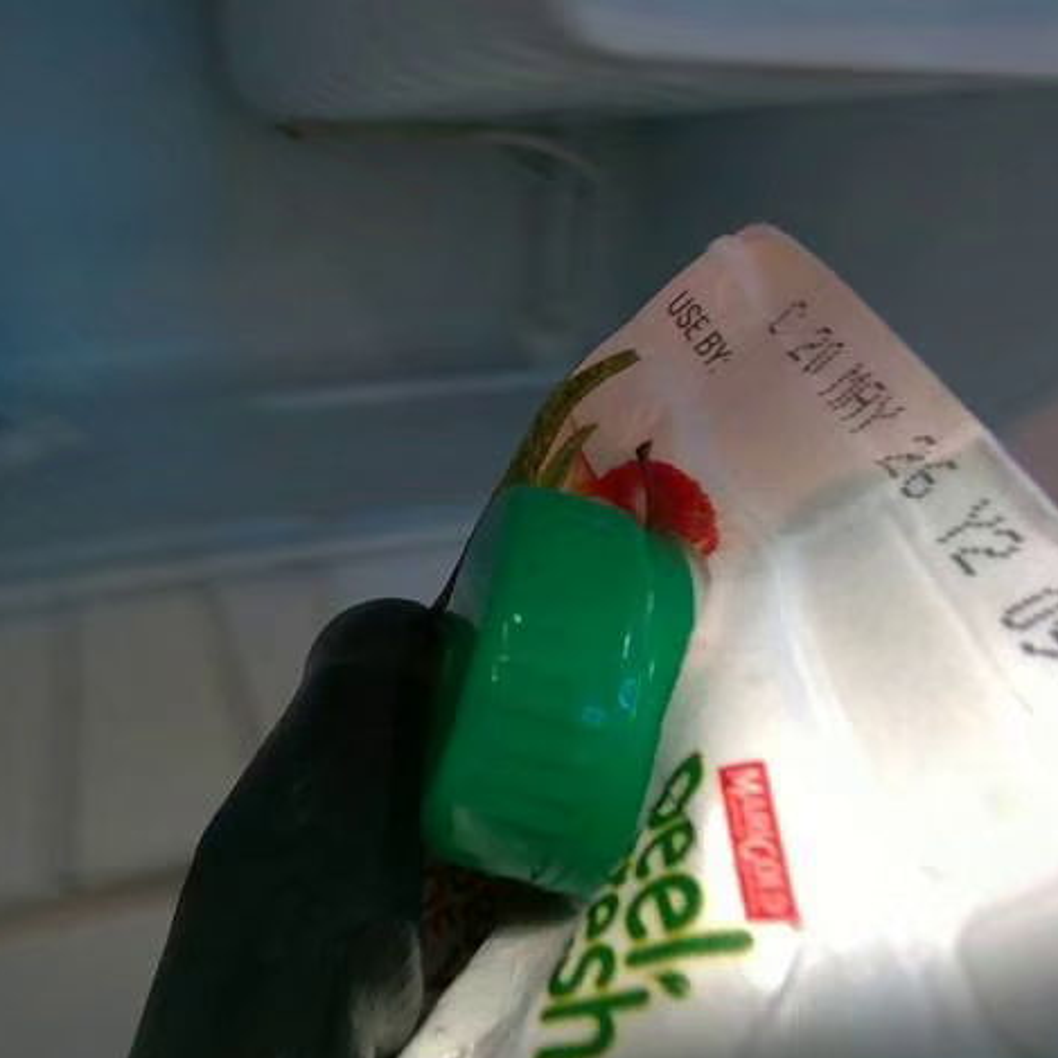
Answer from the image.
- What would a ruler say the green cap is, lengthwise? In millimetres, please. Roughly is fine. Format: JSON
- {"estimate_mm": 26}
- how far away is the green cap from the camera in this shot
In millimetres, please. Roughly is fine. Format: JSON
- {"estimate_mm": 61}
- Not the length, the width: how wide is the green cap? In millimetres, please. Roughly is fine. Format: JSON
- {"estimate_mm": 15}
